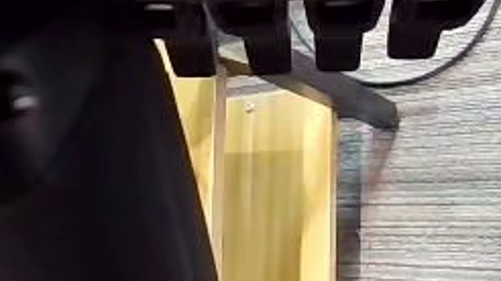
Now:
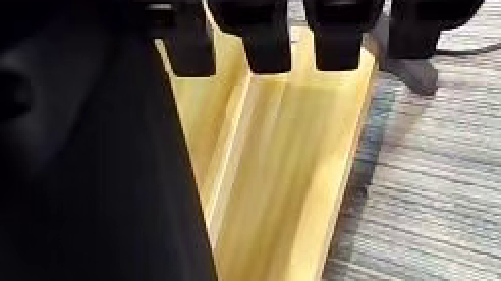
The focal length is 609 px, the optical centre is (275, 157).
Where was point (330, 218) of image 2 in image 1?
[330, 270]
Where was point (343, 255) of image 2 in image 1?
out of view
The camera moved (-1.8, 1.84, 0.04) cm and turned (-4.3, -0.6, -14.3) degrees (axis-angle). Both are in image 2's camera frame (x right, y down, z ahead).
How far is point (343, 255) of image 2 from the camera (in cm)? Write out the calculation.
In image 1: out of view, so can't triangulate
Depth ≈ 63.4 cm
